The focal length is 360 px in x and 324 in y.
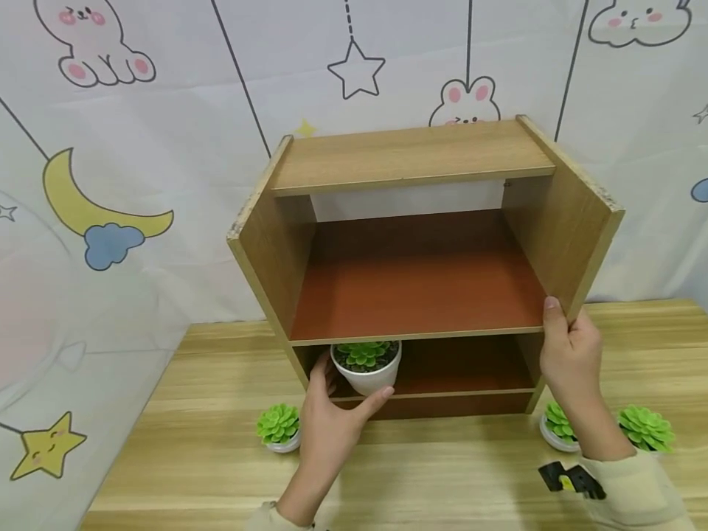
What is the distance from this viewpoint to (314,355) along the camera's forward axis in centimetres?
47.2

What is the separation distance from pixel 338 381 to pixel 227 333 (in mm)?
338

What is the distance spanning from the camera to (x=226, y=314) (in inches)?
30.52

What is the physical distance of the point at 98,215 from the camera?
0.578 m

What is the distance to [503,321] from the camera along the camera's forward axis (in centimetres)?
40.9

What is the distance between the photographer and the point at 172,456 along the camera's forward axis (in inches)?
22.04

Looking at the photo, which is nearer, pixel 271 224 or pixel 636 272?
pixel 271 224

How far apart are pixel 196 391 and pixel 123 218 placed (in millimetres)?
339

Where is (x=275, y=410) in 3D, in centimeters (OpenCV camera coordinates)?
(-11.1, 23.0, 52.5)

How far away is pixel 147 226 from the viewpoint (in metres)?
0.616

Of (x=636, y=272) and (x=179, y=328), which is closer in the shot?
(x=636, y=272)

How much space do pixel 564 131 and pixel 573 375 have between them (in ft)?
1.124

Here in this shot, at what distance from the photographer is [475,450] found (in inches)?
19.69

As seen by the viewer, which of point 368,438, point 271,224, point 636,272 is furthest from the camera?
point 636,272

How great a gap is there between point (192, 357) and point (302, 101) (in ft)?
1.773

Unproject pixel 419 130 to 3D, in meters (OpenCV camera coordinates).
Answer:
(0.088, -0.199, 0.477)

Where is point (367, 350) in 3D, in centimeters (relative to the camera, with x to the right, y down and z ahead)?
(1.7, 11.5, 44.0)

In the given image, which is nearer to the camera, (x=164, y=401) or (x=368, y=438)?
(x=368, y=438)

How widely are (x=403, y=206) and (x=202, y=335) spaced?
0.497 m

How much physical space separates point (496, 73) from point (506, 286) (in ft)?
0.968

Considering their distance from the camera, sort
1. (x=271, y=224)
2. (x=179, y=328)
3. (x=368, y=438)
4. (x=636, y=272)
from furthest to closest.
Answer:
1. (x=179, y=328)
2. (x=636, y=272)
3. (x=368, y=438)
4. (x=271, y=224)

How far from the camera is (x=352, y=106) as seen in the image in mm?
471

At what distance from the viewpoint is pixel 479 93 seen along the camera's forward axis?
44.9cm
